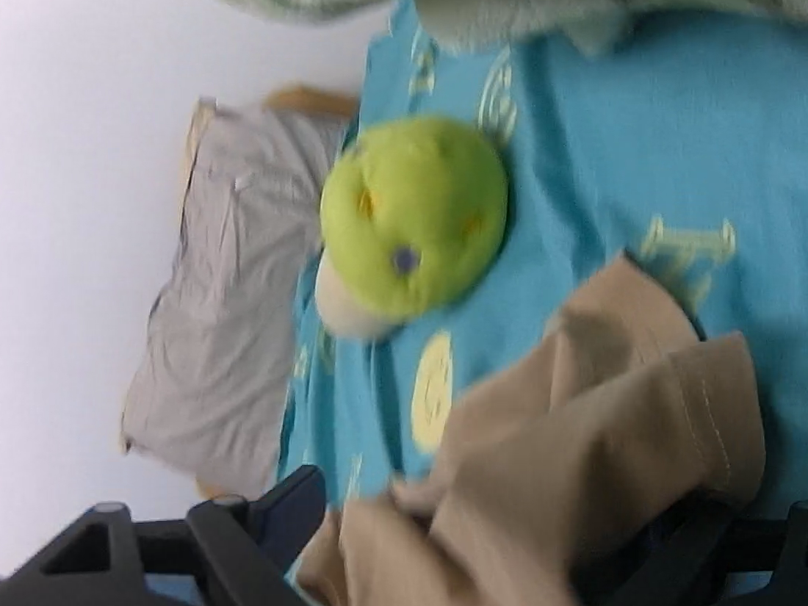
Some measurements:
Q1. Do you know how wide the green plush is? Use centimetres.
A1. 11.1 centimetres

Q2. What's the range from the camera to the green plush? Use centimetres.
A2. 27.5 centimetres

